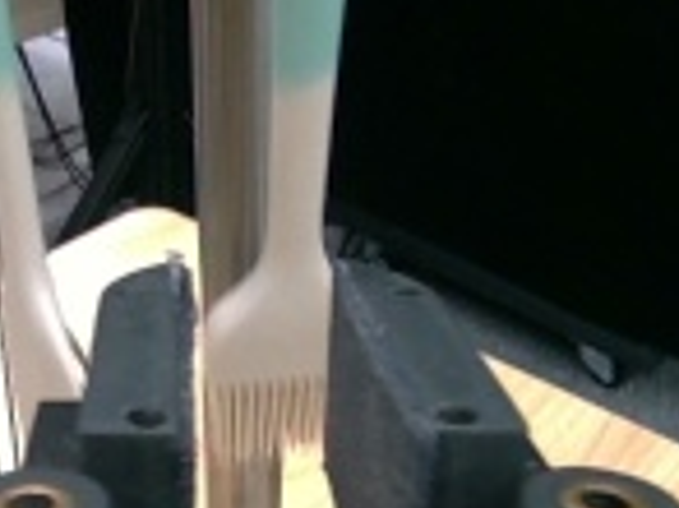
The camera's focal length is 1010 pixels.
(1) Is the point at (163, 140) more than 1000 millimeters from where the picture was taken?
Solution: Yes
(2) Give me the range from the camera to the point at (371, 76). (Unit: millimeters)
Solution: 1456 millimeters
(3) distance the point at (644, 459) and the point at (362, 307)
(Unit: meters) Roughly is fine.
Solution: 0.44 meters
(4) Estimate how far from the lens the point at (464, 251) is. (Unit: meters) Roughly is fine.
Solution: 1.50 meters
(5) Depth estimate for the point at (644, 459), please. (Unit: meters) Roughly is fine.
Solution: 0.51 meters
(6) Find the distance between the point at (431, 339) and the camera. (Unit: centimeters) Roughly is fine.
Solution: 10 centimeters
